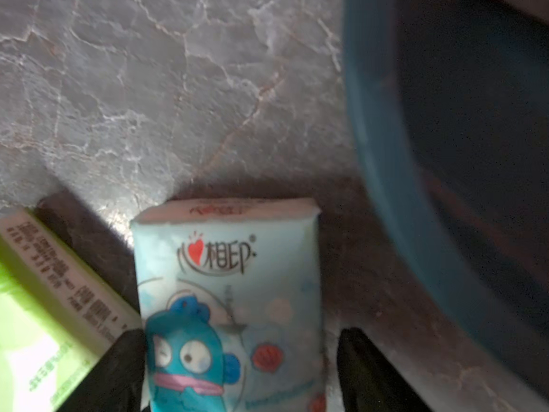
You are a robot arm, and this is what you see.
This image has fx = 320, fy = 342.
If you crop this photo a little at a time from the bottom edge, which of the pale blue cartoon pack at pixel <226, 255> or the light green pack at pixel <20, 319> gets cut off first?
the light green pack
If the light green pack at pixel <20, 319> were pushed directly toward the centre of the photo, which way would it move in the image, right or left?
right
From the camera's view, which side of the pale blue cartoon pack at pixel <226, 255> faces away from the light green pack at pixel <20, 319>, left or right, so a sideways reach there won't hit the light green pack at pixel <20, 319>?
right
